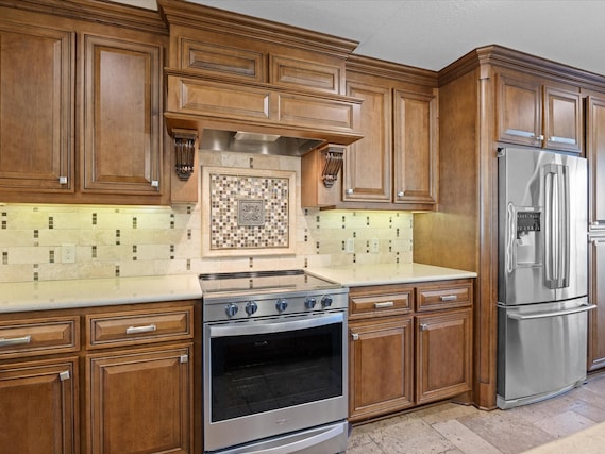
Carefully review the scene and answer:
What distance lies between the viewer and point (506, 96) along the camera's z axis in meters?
2.52

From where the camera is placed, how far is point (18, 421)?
5.01 feet

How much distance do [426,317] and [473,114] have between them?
58.1 inches

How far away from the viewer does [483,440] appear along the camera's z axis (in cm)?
214

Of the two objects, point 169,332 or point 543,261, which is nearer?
point 169,332

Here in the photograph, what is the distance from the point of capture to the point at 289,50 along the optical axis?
2153 mm

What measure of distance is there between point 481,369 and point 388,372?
744mm

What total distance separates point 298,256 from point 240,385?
3.61ft

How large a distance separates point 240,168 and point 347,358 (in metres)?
1.45

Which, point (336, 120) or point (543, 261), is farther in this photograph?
point (543, 261)

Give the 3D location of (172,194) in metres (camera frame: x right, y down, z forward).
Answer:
(-0.78, -0.20, 2.08)

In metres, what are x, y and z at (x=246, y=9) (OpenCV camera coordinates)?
(-0.32, -1.23, 1.96)

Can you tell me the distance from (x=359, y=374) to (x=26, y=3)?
9.07ft

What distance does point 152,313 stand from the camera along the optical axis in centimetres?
170

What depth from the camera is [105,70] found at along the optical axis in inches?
76.0

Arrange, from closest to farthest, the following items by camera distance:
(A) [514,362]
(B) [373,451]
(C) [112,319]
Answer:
(C) [112,319] < (B) [373,451] < (A) [514,362]

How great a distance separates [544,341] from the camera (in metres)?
2.54

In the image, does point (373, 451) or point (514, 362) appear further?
point (514, 362)

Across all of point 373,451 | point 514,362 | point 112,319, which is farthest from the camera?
point 514,362

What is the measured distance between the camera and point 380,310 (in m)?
2.22

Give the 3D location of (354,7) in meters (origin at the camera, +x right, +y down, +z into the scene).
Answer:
(0.29, -1.23, 1.96)

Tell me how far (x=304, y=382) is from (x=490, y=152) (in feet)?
6.47

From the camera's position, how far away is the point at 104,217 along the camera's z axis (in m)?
2.20
